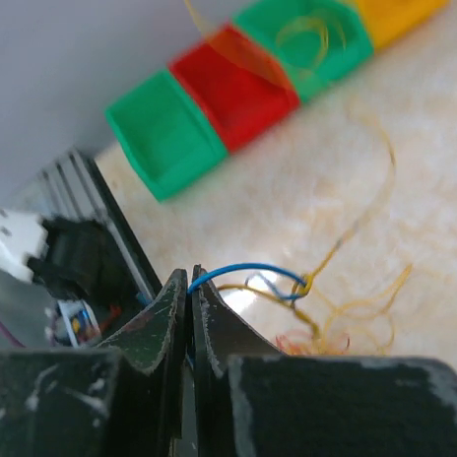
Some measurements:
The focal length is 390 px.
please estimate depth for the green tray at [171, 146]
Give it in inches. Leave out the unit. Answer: 24.5
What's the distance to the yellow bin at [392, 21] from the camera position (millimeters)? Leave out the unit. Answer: 514
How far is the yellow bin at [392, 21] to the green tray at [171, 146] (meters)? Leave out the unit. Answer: 0.356
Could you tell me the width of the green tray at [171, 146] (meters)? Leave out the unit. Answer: 0.118
